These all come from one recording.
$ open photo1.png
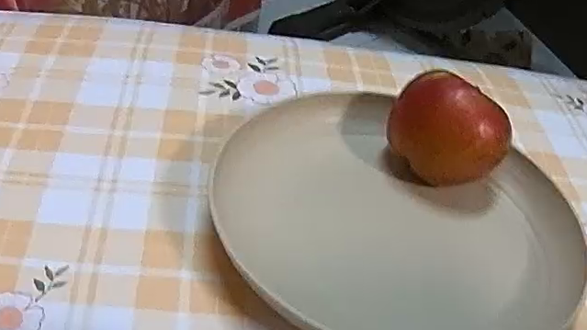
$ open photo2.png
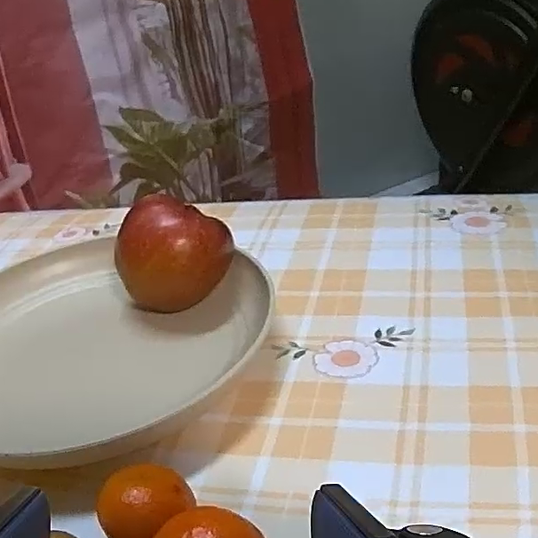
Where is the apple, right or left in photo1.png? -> right
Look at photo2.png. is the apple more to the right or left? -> left
